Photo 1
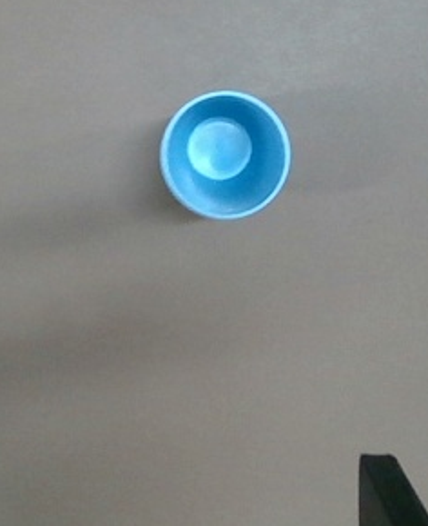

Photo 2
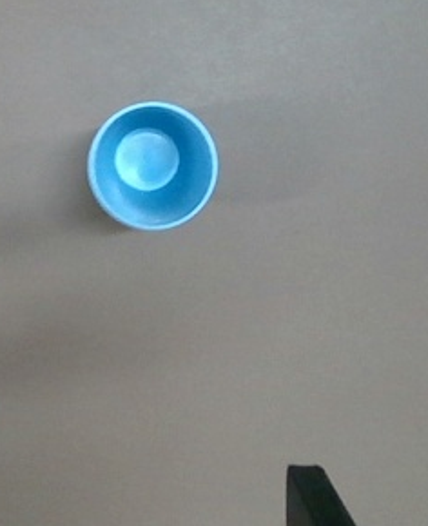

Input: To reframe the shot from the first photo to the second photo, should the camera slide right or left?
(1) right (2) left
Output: (1) right
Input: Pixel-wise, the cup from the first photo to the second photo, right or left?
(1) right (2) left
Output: (2) left
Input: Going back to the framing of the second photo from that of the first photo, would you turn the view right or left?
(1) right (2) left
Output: (1) right
